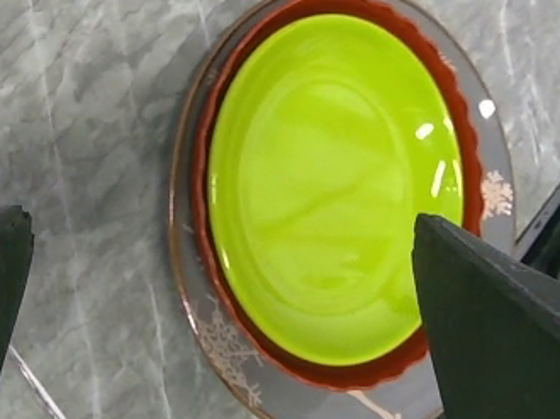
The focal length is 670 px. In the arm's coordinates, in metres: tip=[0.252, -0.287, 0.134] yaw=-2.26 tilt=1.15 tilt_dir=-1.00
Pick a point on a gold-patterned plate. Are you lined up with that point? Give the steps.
Gold-patterned plate: pixel (379, 414)
Spot straight below the gripper: (52, 239)
Error right in the picture ≈ 0.146 m
Error up in the picture ≈ -0.075 m
Picture right, in the arm's axes = (cos(yaw), sin(yaw)) = (cos(-2.26), sin(-2.26)) = (-0.636, -0.772)
Picture up, in the arm's axes = (-sin(yaw), cos(yaw)) = (0.772, -0.636)
Move = error right · picture right + error up · picture up = 0.146 · (-0.636, -0.772) + (-0.075) · (0.772, -0.636) = (-0.151, -0.065) m
New position = tip + move = (0.252, -0.287) + (-0.151, -0.065) = (0.101, -0.352) m
Length of the move = √((-0.151)² + (-0.065)²) = 0.164 m
Lined up (within 0.02 m)? 0.164 ≥ 0.02, so no
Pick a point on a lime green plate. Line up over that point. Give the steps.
Lime green plate: pixel (335, 141)
Spot straight below the gripper: (52, 239)
Error right in the picture ≈ 0.120 m
Error up in the picture ≈ 0.047 m
Picture right, in the arm's axes = (cos(yaw), sin(yaw)) = (cos(-2.26), sin(-2.26)) = (-0.636, -0.772)
Picture up, in the arm's axes = (-sin(yaw), cos(yaw)) = (0.772, -0.636)
Move = error right · picture right + error up · picture up = 0.120 · (-0.636, -0.772) + 0.047 · (0.772, -0.636) = (-0.040, -0.123) m
New position = tip + move = (0.252, -0.287) + (-0.040, -0.123) = (0.212, -0.410) m
Length of the move = √((-0.040)² + (-0.123)²) = 0.129 m
Lined up before the move (within 0.02 m)? 0.129 ≥ 0.02, so no
